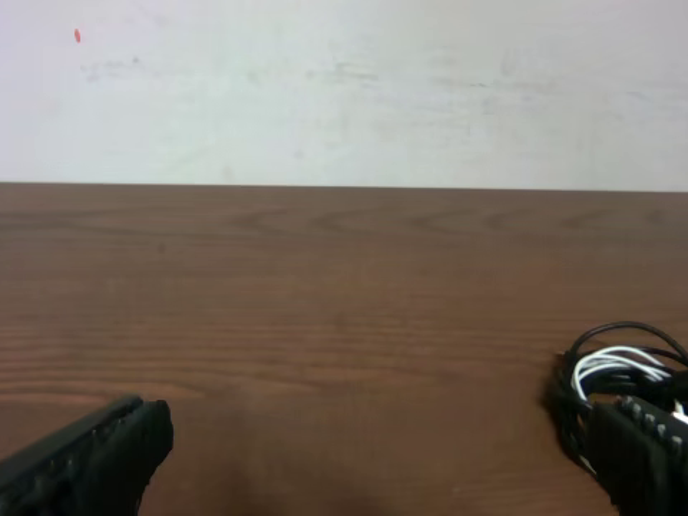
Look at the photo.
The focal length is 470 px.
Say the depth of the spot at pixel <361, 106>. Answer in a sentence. Looking through the camera, the spot at pixel <361, 106> is about 55.8 centimeters away.
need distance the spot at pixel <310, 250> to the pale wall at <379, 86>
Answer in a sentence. The estimated distance from the pale wall at <379, 86> to the spot at pixel <310, 250> is 22.2 centimeters.
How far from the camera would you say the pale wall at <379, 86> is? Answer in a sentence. The pale wall at <379, 86> sits 54.9 centimeters from the camera.
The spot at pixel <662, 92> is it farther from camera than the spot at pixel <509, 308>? Yes.
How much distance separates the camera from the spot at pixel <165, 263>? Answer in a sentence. The camera sees the spot at pixel <165, 263> at a depth of 44.3 centimeters.
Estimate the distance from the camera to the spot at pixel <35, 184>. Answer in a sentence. The camera sees the spot at pixel <35, 184> at a depth of 57.2 centimeters.
